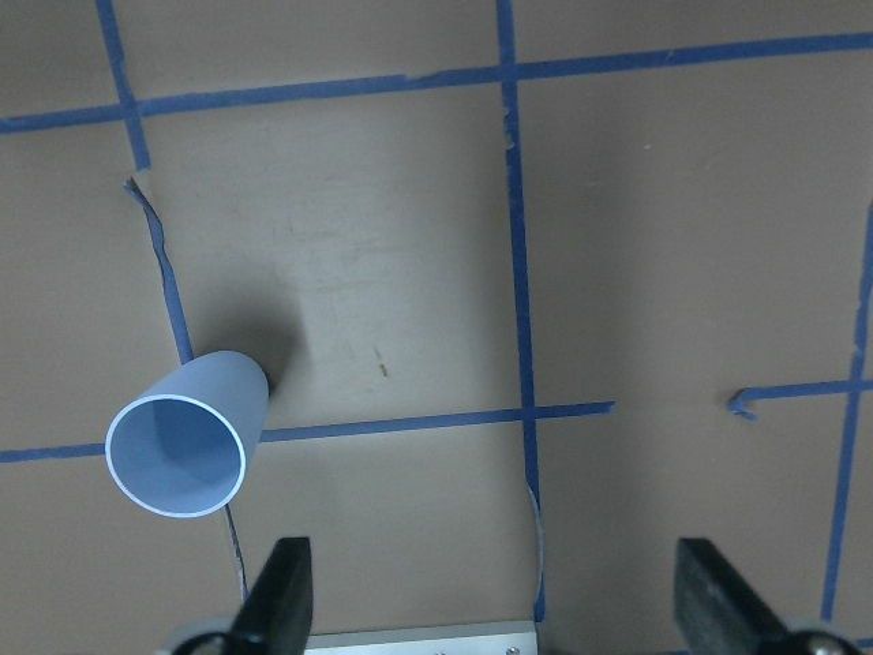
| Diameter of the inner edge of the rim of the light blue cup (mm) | 73 |
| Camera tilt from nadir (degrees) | 19 |
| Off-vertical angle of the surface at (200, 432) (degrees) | 14 |
